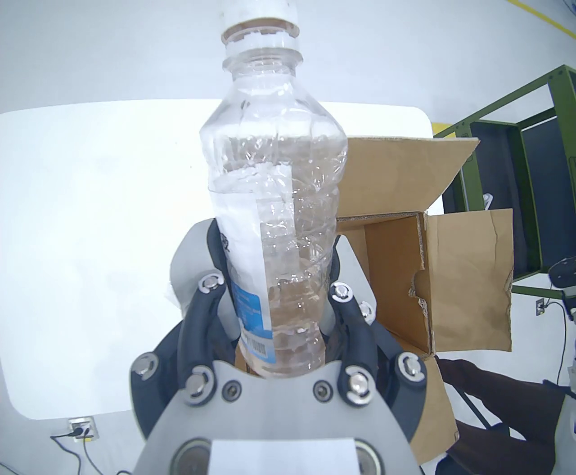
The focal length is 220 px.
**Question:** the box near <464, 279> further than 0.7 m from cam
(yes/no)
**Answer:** No.

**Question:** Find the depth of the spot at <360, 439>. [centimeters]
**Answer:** About 4.8 cm.

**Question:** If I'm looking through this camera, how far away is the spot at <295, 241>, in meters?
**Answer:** About 0.091 m.

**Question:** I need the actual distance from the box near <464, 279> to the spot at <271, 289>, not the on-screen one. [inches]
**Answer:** About 15.0 in.

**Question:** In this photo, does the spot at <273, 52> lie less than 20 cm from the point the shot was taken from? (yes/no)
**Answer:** Yes.

